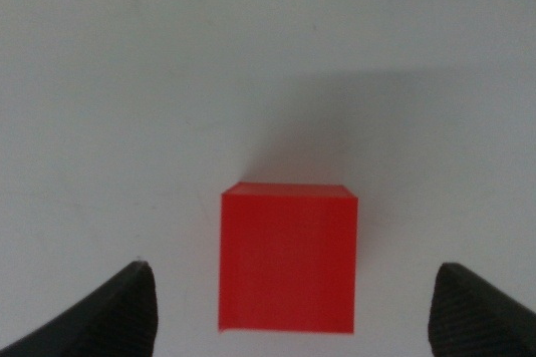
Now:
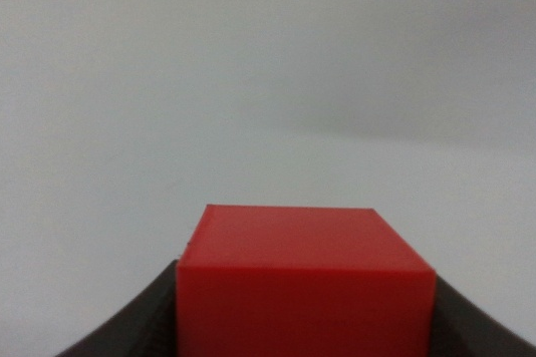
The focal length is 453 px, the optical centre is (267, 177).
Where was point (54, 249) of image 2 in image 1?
out of view
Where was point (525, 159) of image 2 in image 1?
hidden
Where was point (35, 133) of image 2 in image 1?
out of view
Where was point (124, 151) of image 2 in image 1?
out of view
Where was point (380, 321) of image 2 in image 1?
moved
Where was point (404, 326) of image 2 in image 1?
on the gripper
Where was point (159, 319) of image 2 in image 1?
on the gripper
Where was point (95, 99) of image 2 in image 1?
out of view
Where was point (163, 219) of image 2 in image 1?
out of view
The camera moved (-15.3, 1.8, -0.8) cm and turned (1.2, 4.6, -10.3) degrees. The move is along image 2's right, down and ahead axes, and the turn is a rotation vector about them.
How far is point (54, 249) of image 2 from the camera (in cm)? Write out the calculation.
Match in image 1: out of view, so can't triangulate
Depth ≈ 21.9 cm
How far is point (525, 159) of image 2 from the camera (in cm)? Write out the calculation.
Match in image 1: hidden, so can't triangulate
Depth ≈ 22.0 cm
